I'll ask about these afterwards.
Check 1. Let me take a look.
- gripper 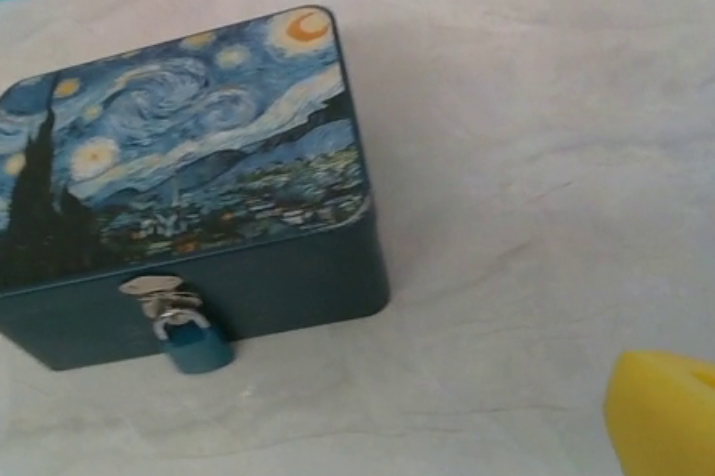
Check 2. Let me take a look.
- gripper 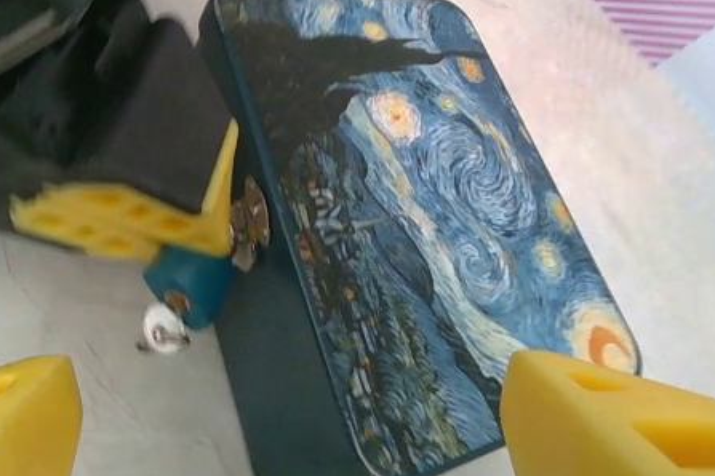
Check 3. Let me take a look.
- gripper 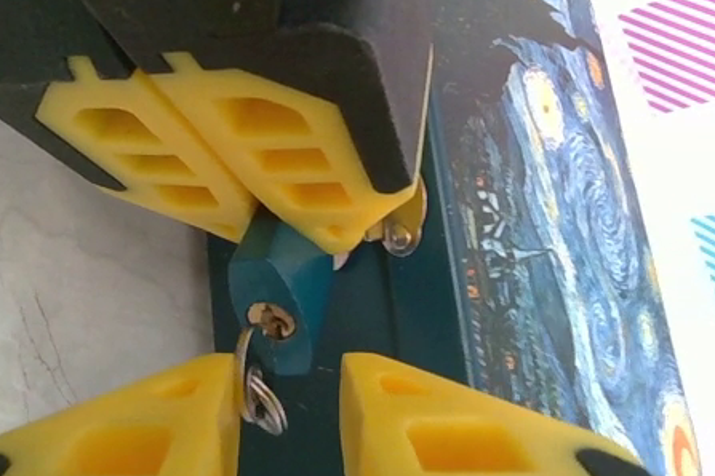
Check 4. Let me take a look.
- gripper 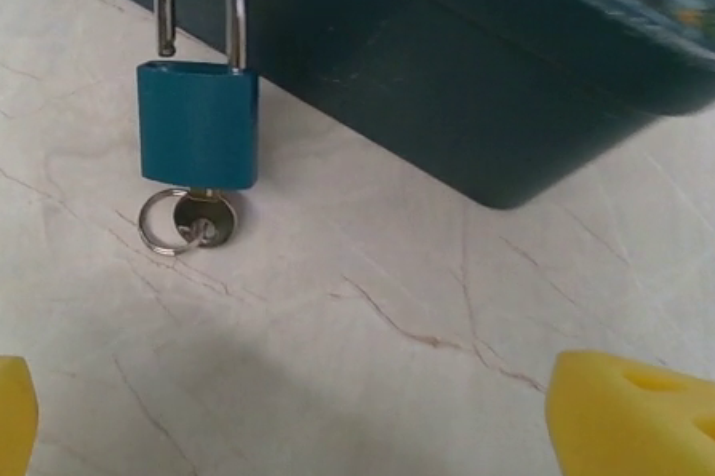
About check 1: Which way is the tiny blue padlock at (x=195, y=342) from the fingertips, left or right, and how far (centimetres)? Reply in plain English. The left/right displacement of the tiny blue padlock at (x=195, y=342) relative to the tool tip is 3.7 centimeters to the left.
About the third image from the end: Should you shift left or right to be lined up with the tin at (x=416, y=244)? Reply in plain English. The tin at (x=416, y=244) lies to the gripper's right.
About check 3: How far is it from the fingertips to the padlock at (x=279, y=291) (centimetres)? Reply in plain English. The Euclidean distance from the gripper fingertips to the padlock at (x=279, y=291) is 1.4 centimeters.
